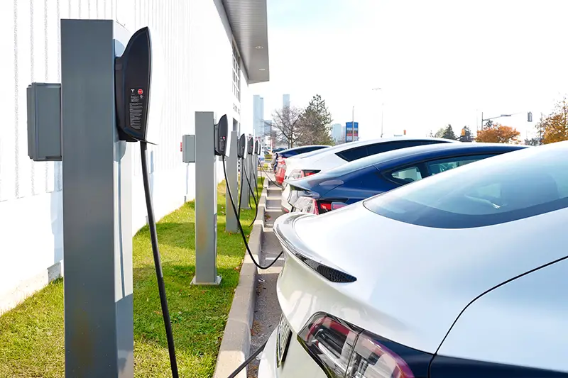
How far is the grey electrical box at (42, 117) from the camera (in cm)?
202.0
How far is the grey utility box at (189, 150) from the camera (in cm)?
531.6
